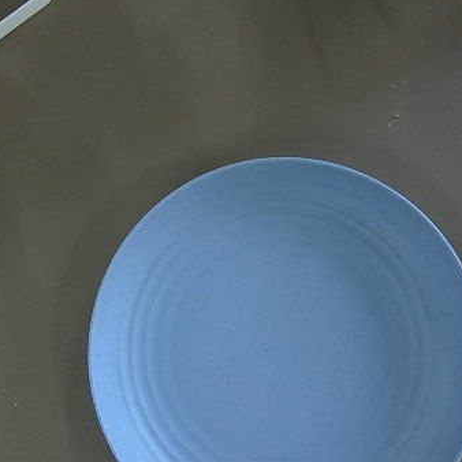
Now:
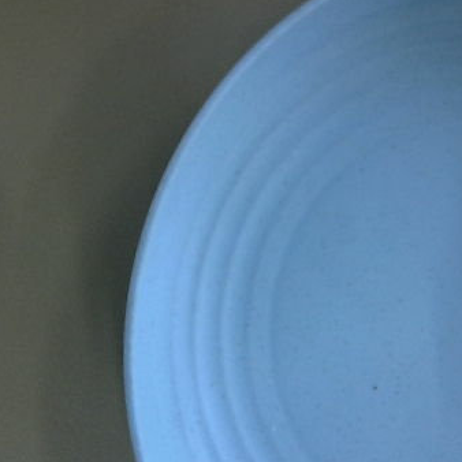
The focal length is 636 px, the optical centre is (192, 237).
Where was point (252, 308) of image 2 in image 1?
[160, 345]
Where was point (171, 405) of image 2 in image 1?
[119, 393]
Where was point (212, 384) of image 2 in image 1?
[142, 384]
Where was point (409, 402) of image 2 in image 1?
[249, 390]
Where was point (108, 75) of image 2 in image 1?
[86, 241]
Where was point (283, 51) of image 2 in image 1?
[155, 224]
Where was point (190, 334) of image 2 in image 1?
[128, 359]
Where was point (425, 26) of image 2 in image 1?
[231, 201]
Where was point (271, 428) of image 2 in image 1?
[175, 406]
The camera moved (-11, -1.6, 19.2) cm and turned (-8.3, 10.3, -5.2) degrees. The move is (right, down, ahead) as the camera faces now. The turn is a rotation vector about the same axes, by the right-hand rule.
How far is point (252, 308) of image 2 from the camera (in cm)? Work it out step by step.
In image 1: (160, 345)
Lens distortion: small
Without the rotation = (160, 345) rotated by (8.3, -10.3, 5.2) degrees = (39, 245)
Disparity in x = 39 − 252 = -213 px
Pixels from centre = 39 − 192 = -153 px
Depth = (focal length × move right − pixels from centre × move ahead) / disparity = (636 × (-11) − (-153) × 19.2) / (-213) = (-6996 − (-2937.6)) / (-213) = -4058.4 / (-213) = 19.1 cm
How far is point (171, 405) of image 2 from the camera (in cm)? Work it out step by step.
In image 1: (119, 393)
Lens distortion: small
Without the rotation = (119, 393) rotated by (8.3, -10.3, 5.2) degrees = (-7, 290)
Disparity in x = -7 − 171 = -178 px
Pixels from centre = -7 − 192 = -199 px
Depth = (focal length × move right − pixels from centre × move ahead) / disparity = (636 × (-11) − (-199) × 19.2) / (-178) = (-6996 − (-3820.8)) / (-178) = -3175.2 / (-178) = 17.8 cm
